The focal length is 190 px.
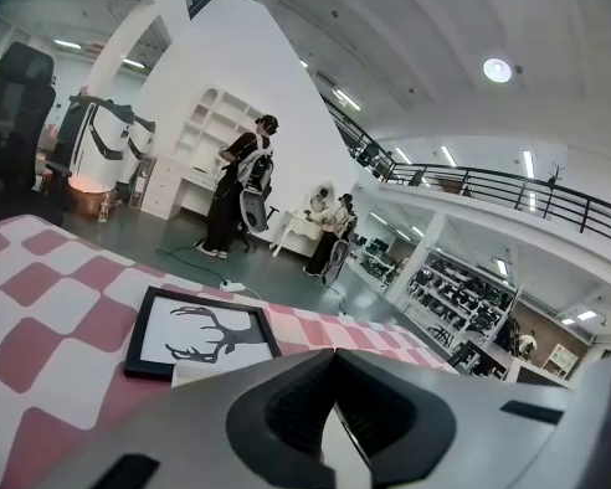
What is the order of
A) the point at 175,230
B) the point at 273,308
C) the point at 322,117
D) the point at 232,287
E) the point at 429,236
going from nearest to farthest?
the point at 273,308, the point at 232,287, the point at 175,230, the point at 322,117, the point at 429,236

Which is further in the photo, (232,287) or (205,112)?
(205,112)

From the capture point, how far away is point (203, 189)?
2663mm

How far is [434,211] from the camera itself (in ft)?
11.295

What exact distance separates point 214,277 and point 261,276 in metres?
0.601

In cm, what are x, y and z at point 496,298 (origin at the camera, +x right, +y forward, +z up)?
(320.3, 215.2, -89.5)

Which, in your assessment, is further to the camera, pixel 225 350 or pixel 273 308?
pixel 273 308

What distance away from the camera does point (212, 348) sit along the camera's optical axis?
0.738ft

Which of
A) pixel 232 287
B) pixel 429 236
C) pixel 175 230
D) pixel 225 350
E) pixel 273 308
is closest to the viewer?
pixel 225 350

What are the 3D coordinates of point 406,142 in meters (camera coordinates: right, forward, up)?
(3.512, 5.699, 3.756)

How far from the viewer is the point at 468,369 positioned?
1967 mm

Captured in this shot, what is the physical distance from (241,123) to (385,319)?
369.1 centimetres

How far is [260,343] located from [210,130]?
303.5 centimetres

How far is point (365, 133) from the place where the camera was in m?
4.444

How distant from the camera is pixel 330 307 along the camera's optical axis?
2266 millimetres

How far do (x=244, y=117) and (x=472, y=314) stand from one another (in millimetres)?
4856

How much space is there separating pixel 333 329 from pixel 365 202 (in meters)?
5.726

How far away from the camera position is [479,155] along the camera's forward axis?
152.17 inches

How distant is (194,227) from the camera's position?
243.6cm

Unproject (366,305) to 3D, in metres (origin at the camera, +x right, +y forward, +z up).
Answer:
(1.018, 2.929, -1.036)

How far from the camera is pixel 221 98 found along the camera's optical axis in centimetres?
221.4

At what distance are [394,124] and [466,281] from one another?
5.610 meters

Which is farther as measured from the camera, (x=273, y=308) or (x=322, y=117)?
(x=322, y=117)
